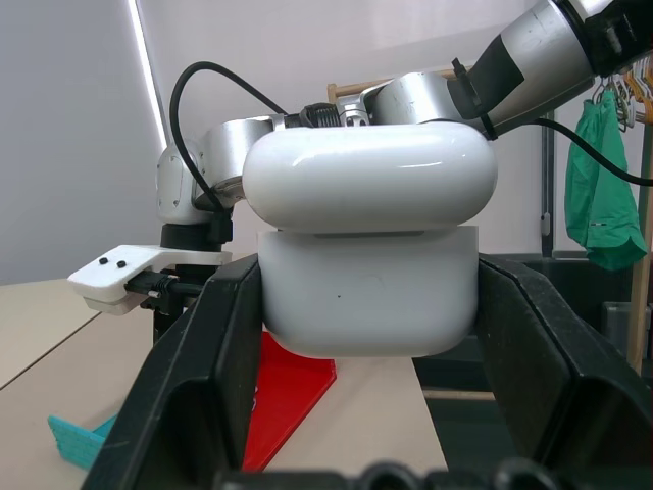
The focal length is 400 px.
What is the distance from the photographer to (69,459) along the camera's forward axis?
0.854ft

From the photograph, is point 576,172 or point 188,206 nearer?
point 188,206

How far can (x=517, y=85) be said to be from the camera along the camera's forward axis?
0.274 meters

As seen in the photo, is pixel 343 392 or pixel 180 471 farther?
pixel 343 392

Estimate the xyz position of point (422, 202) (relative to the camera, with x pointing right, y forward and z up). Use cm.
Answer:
(1.9, 7.7, 0.9)

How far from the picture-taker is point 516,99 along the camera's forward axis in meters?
0.280

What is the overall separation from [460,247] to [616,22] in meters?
0.255

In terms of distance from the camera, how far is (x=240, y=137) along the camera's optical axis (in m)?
0.284

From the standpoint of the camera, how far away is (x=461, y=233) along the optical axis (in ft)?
0.283

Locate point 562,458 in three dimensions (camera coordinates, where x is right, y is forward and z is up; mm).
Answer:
(39, 64, -35)

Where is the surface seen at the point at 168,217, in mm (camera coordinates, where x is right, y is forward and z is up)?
(-118, 301, 22)

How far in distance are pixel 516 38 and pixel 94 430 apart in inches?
15.82

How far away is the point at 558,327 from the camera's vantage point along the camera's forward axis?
0.211 ft

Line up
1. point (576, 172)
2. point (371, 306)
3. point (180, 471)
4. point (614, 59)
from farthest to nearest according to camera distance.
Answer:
point (576, 172)
point (614, 59)
point (371, 306)
point (180, 471)

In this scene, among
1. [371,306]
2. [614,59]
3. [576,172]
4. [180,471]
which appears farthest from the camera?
[576,172]

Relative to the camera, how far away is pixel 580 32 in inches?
9.83

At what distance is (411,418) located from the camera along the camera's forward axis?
260 mm

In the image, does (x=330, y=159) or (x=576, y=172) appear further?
(x=576, y=172)

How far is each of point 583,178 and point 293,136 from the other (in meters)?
1.046

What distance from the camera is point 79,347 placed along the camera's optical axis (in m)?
0.440

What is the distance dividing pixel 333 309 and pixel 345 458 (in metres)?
0.182

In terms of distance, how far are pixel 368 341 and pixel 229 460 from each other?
0.119 ft
